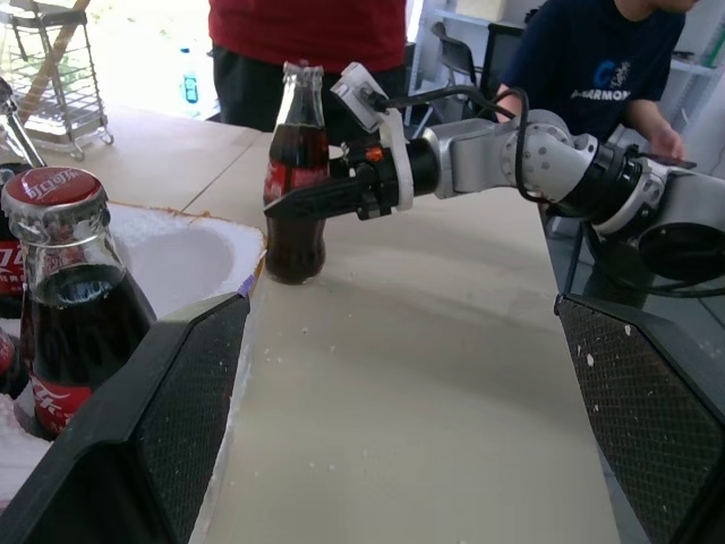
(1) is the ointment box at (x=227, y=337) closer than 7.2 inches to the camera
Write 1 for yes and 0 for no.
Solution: This image doesn't seem to have an ointment box in it.
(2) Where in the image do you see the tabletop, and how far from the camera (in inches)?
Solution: (x=340, y=329), 14.2 inches
